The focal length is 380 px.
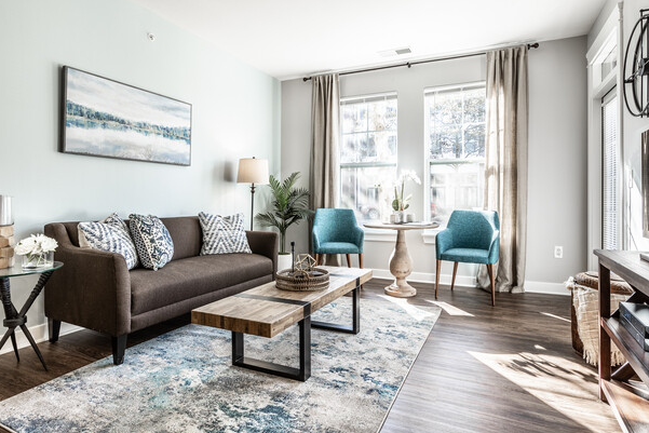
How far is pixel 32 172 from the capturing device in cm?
262

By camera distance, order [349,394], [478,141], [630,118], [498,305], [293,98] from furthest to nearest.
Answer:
[293,98] → [478,141] → [498,305] → [630,118] → [349,394]

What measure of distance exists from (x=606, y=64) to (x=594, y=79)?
0.18 meters

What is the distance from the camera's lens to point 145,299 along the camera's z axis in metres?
2.42

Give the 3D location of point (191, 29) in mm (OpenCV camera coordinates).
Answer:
(-1346, -1895, 3854)

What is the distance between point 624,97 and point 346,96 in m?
3.08

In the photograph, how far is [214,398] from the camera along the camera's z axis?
6.11 feet

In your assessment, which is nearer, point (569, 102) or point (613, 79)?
point (613, 79)

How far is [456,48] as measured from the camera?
4238mm

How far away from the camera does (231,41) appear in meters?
4.14

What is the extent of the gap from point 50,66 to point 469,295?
4123 mm

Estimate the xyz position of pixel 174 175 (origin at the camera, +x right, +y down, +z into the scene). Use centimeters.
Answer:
(-148, -40, 376)

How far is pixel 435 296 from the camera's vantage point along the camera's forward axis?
3842 mm

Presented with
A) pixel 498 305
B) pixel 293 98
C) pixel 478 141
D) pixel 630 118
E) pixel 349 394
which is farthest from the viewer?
pixel 293 98

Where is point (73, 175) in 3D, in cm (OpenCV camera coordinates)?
(-188, -31, 287)

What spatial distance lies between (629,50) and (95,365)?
4086 mm

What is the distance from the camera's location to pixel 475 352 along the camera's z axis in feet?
8.04

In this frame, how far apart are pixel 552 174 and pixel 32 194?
15.3ft

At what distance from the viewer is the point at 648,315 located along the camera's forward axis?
1.57 meters

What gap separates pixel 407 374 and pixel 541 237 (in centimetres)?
279

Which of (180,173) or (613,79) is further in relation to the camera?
(180,173)

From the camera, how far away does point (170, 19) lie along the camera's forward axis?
11.9 ft

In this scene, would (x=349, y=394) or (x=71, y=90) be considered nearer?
(x=349, y=394)
